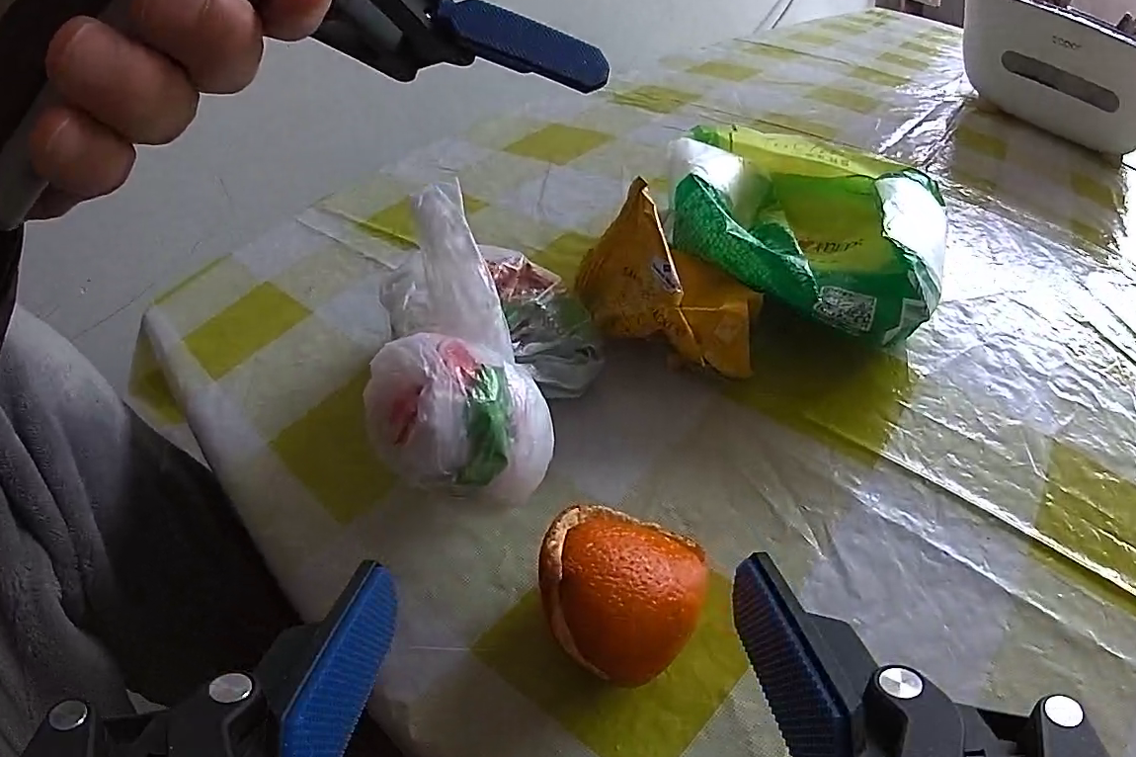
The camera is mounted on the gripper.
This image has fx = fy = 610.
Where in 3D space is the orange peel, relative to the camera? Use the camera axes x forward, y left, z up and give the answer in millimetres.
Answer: (114, -12, -39)
